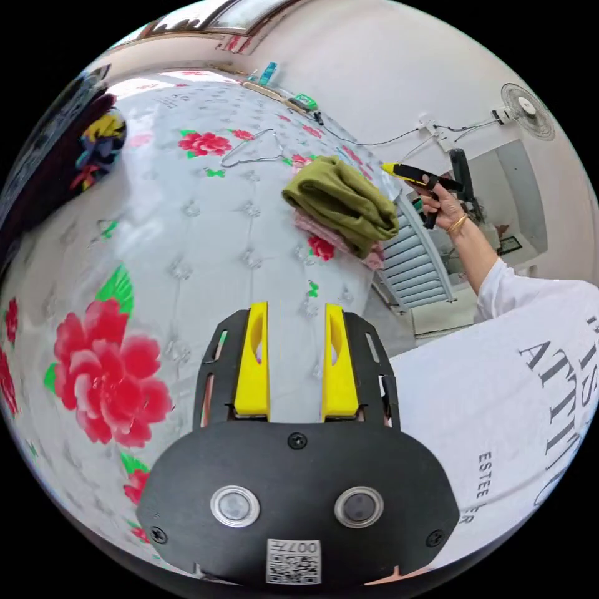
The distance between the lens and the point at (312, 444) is 4.4 centimeters.
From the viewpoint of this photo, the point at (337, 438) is 4.6 centimeters away.
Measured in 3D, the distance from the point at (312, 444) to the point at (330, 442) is 0.6 centimeters.
